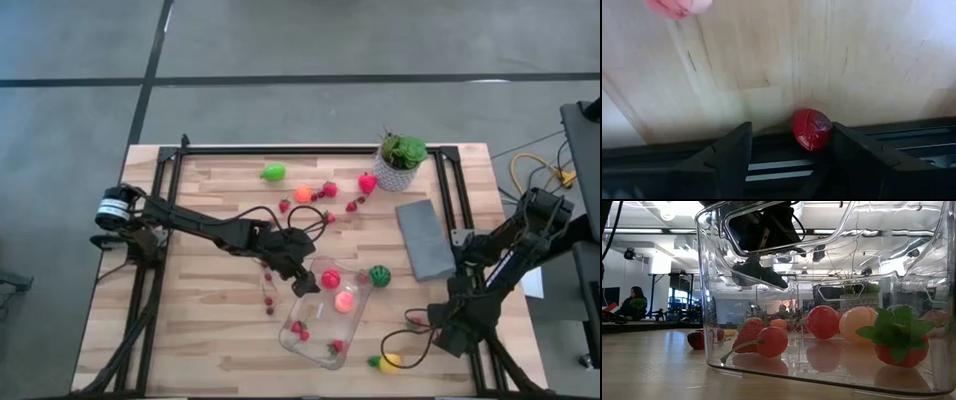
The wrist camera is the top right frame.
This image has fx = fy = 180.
the small red berry at x=812, y=129 above/below tool axis (wrist cam) (centimeters; positive means down): -0.7
fingertip-to-small red berry at x=812, y=129 lateral offset (centimeters; count right as positive): 0.8
